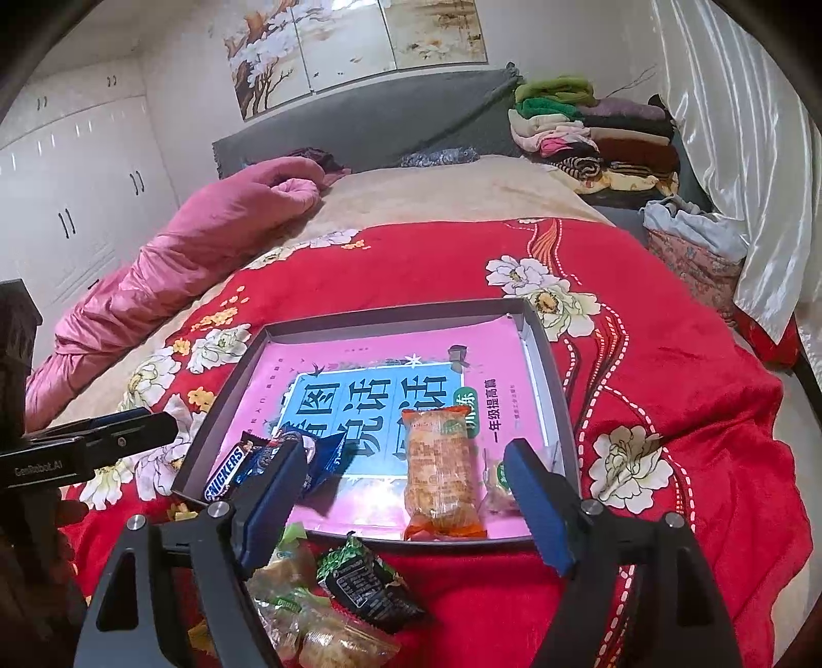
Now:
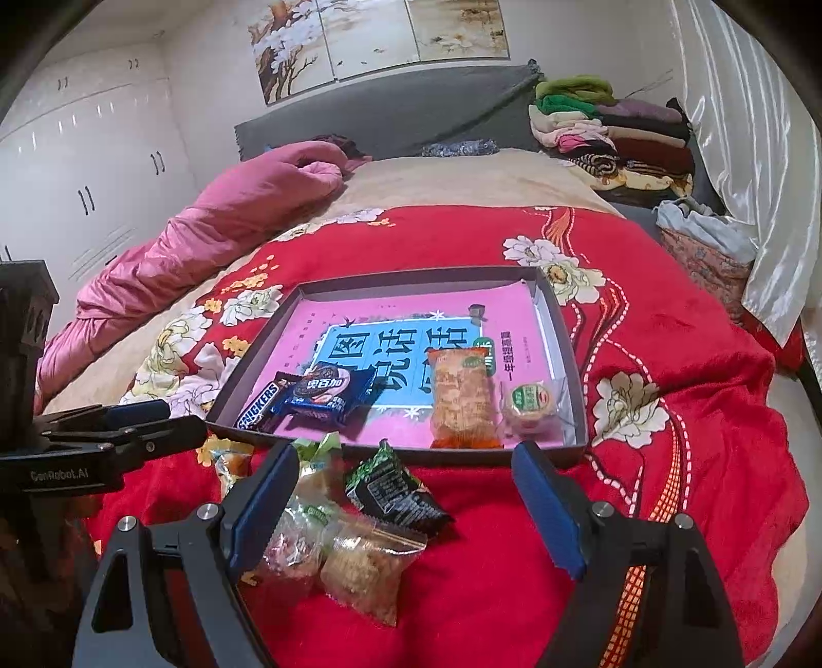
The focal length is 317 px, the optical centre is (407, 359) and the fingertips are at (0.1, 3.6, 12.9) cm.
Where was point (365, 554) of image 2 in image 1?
[339, 650]
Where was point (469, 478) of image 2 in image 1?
[448, 567]
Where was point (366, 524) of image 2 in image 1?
[338, 619]
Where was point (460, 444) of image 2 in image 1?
[437, 531]
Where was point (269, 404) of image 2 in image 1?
[235, 473]
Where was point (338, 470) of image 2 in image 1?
[307, 557]
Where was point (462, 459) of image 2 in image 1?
[440, 549]
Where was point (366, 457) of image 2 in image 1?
[335, 545]
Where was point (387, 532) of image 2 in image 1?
[360, 631]
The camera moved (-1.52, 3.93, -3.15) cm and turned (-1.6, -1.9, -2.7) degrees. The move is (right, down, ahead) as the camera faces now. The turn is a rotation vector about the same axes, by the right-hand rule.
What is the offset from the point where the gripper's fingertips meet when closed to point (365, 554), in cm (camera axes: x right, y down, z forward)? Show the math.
In image 1: (339, 650)
Lens distortion: too large to triangulate
Depth by eye ≈ 14.3 cm
Right of the camera ≈ -2.2 cm
Down from the camera ≈ 10.3 cm
From the fingertips = (right, down, depth) - fingertips = (-2.2, 10.3, 14.3) - (0.1, 3.6, 12.9) = (-2.3, 6.7, 1.4) cm
Between the fingers? no
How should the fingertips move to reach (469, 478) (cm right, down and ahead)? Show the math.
In image 1: (448, 567)
Lens distortion: too large to triangulate
Depth by eye ≈ 18.1 cm
Right of the camera ≈ 3.8 cm
Down from the camera ≈ 7.2 cm
From the fingertips = (right, down, depth) - fingertips = (3.8, 7.2, 18.1) - (0.1, 3.6, 12.9) = (3.7, 3.6, 5.2) cm
Between the fingers? no
